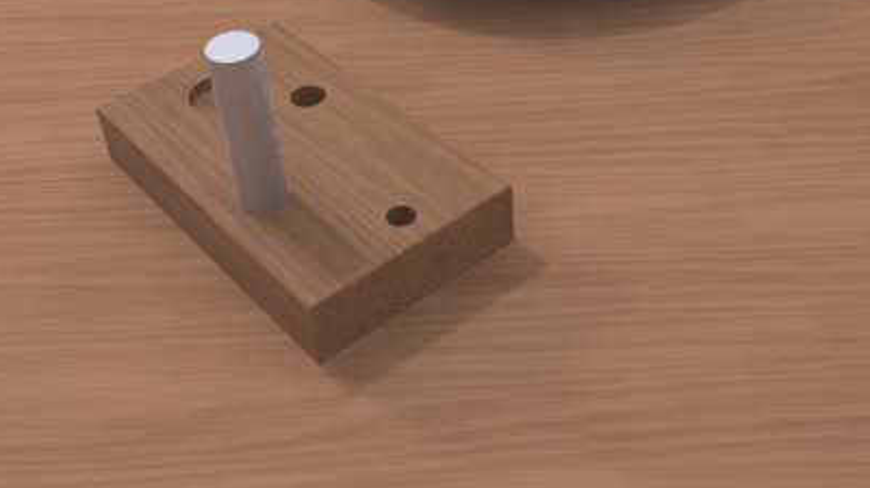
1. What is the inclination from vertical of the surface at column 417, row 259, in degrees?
1
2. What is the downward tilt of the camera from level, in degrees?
43
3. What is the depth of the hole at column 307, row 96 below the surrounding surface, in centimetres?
0.6
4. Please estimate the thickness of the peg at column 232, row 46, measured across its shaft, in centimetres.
1.2
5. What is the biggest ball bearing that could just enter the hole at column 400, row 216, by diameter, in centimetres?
0.7
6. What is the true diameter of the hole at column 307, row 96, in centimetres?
1.0
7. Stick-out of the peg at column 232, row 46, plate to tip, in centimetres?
4.5
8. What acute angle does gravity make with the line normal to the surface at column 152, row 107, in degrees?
0
